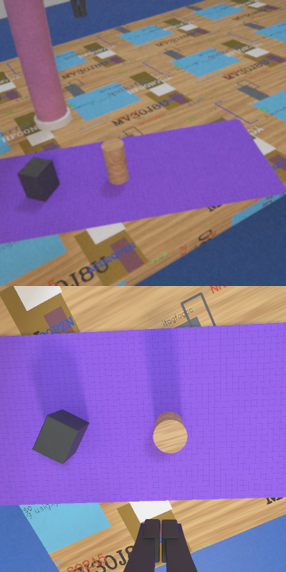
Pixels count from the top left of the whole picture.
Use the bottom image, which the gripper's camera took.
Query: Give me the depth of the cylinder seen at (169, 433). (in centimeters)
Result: about 37 cm
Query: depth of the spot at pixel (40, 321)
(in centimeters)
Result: about 43 cm
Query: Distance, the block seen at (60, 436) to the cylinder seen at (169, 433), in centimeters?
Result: about 14 cm
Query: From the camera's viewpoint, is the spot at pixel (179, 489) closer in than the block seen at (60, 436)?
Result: no
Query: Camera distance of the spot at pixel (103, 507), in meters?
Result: about 0.48 m
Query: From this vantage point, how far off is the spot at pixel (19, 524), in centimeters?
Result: about 133 cm
